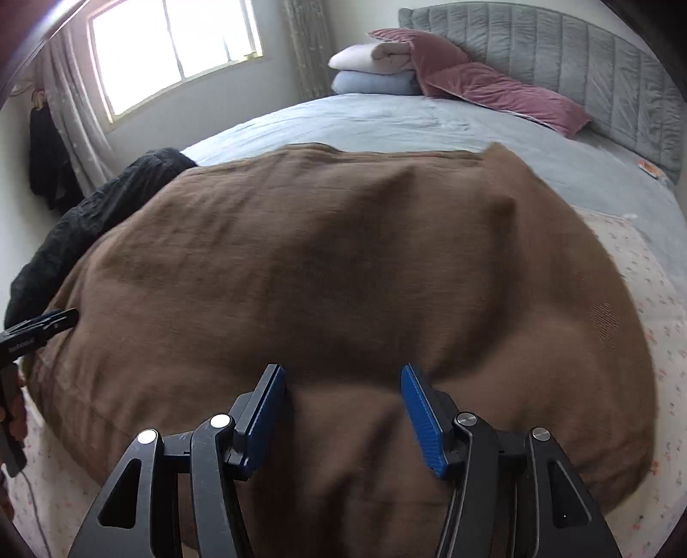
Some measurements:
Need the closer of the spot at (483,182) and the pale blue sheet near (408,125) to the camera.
The spot at (483,182)
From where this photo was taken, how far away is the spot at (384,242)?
~15.6cm
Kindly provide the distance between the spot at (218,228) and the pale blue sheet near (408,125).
~56.5cm
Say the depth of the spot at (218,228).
~18.1cm
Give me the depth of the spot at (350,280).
~14.3cm
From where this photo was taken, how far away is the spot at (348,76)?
~110.7cm
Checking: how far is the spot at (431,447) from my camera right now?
~7.1cm
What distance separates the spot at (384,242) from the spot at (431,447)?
~11.7cm
